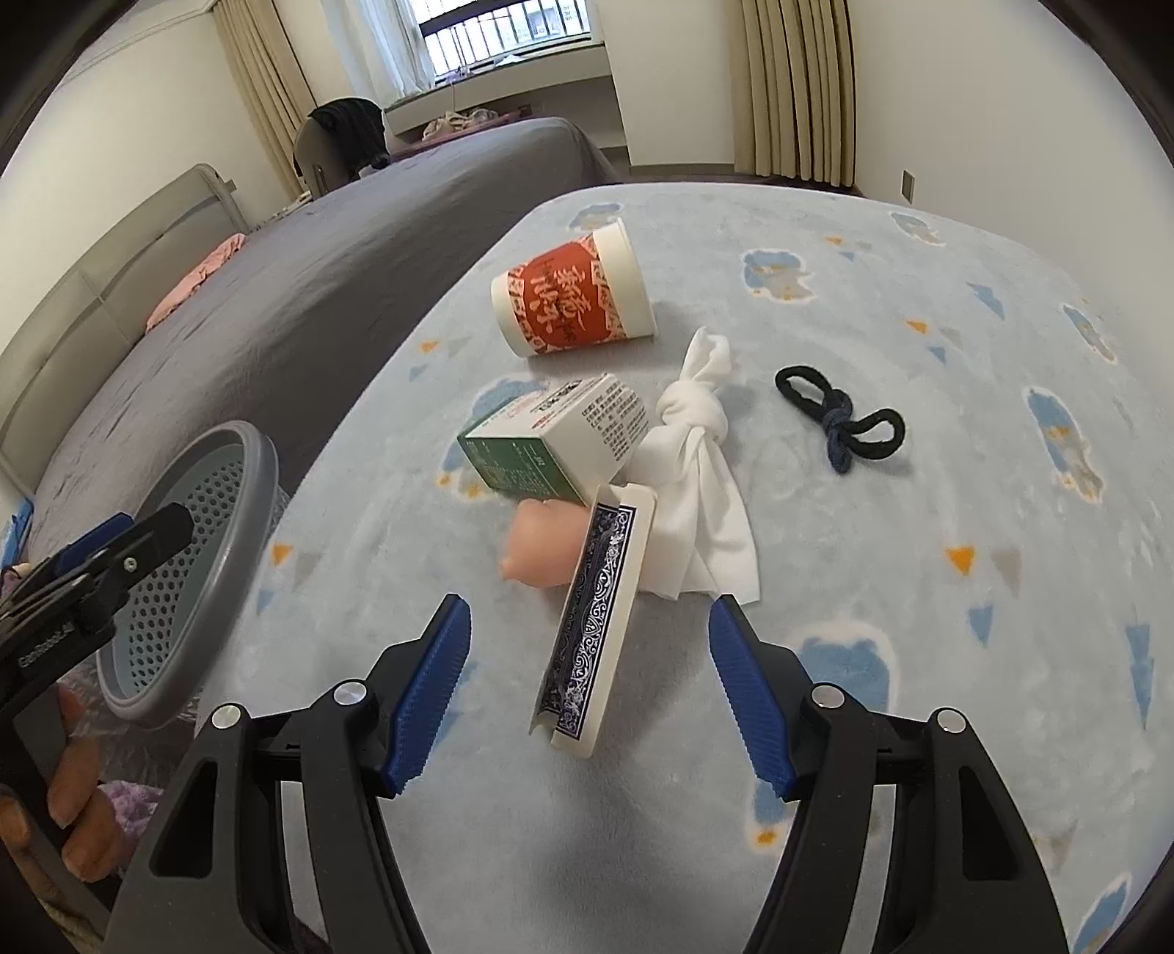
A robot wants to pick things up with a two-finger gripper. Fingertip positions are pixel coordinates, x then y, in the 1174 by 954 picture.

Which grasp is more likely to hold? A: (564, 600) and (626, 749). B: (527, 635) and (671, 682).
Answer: B

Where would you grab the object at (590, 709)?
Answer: [[543, 622], [664, 662]]

